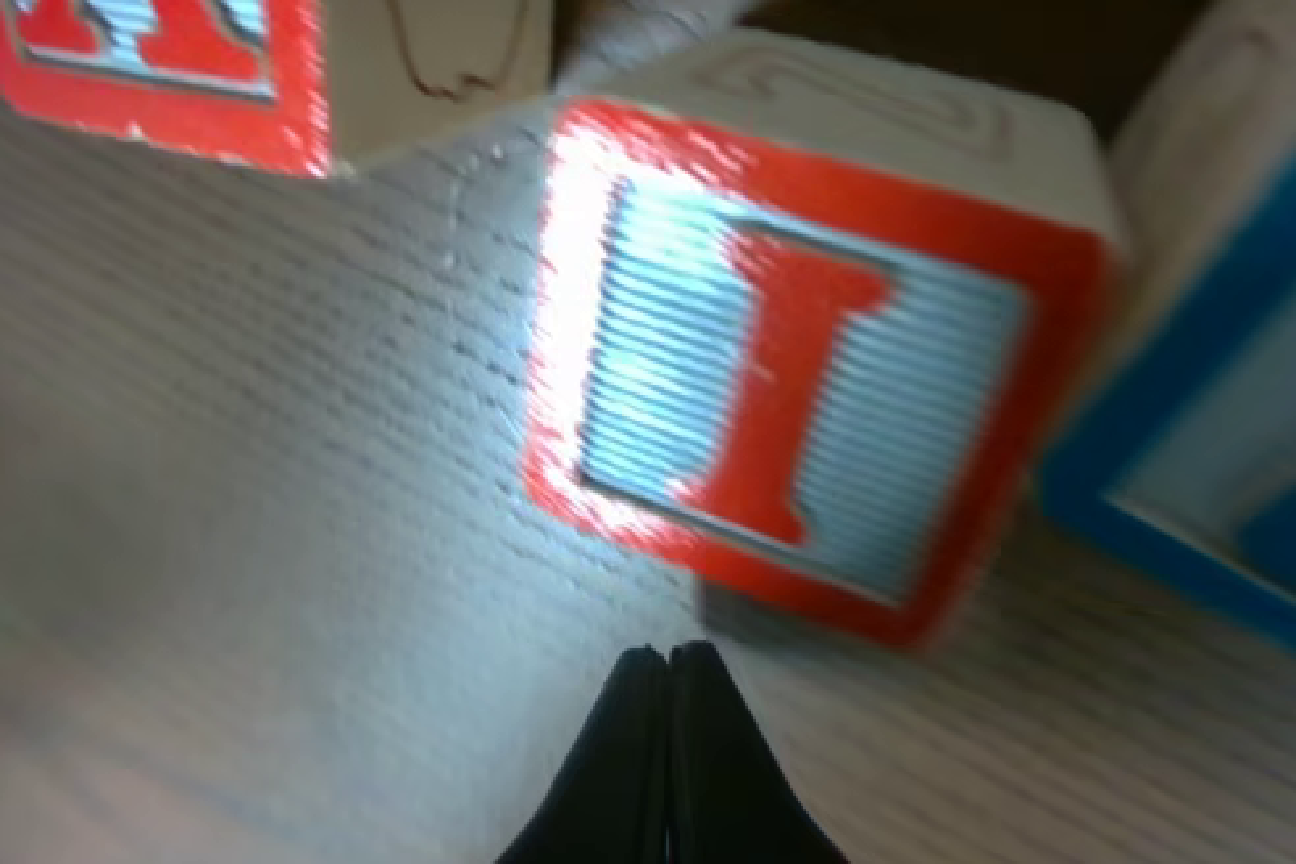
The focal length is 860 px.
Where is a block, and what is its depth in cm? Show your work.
Location: (831, 251)
Endpoints: (543, 230), (1055, 401)
Size in pixels = sqrt((1055 - 543)^2 + (401 - 230)^2) = 540 px
Physical size: about 2.8 cm
Distance = focal length * physical size / size in pixels = 860 * 2.8 / 540 = 4.5 cm
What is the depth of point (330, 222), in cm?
9.5
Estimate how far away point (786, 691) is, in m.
0.104
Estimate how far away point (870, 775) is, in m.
0.106
